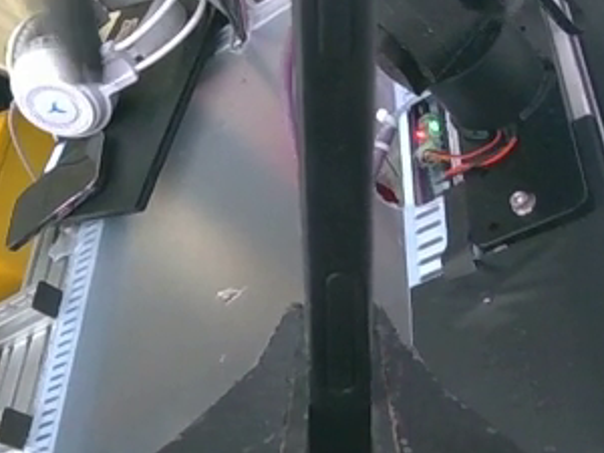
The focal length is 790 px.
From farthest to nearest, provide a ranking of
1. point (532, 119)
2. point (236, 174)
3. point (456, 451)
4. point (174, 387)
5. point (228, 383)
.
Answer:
point (236, 174) > point (174, 387) > point (228, 383) > point (532, 119) > point (456, 451)

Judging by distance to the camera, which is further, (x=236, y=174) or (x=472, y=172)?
(x=236, y=174)

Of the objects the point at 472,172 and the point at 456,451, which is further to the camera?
the point at 472,172

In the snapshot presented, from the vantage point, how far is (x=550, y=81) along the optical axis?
0.46 meters

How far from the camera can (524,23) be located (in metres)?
0.50

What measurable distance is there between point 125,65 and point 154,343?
0.973 ft

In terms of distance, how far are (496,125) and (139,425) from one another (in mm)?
324

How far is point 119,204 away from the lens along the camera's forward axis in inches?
28.57

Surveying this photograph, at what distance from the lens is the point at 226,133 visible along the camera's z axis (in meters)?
0.70

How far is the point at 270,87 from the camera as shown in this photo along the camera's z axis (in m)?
0.69

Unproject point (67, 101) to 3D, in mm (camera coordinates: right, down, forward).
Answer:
(-221, -118, 759)

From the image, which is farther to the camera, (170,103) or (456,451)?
(170,103)

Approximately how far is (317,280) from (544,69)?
40.5cm

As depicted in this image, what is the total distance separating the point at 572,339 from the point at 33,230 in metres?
0.57

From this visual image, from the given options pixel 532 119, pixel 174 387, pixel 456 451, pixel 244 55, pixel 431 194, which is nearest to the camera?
pixel 456 451

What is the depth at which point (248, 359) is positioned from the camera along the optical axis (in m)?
0.53

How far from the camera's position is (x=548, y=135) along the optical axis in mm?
438

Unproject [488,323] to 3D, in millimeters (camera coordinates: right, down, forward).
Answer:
(98, 51, 407)

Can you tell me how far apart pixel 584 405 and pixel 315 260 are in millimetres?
302

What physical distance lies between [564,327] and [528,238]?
0.06 meters

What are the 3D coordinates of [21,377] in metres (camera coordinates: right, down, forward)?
(-0.252, 0.136, 0.722)

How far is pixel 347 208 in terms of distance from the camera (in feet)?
0.28

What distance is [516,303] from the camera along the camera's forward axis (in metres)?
0.40
